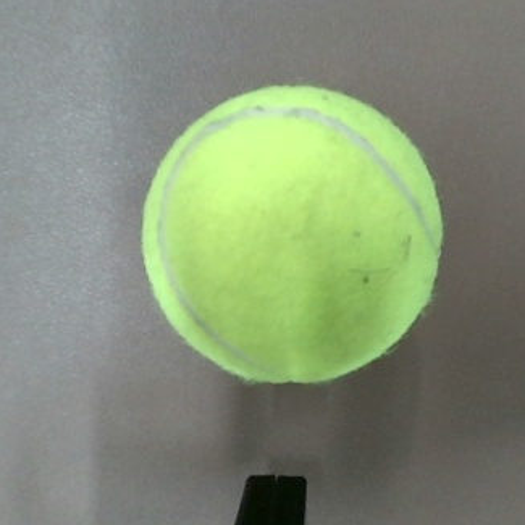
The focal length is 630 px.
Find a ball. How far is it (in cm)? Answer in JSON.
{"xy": [294, 233], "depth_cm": 12.1}
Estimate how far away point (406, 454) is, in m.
0.181
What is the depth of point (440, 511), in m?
0.183
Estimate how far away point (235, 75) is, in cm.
16.6
